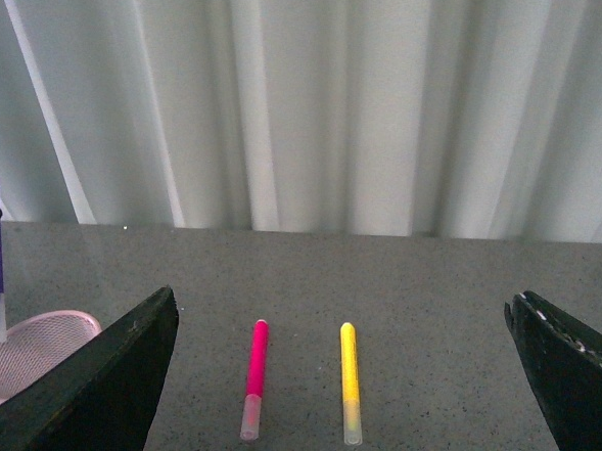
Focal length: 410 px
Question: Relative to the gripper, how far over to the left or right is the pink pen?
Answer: left by 5.7 centimeters

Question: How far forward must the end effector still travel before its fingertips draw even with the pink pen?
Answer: around 25.5 centimeters

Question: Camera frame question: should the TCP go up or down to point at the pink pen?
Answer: down

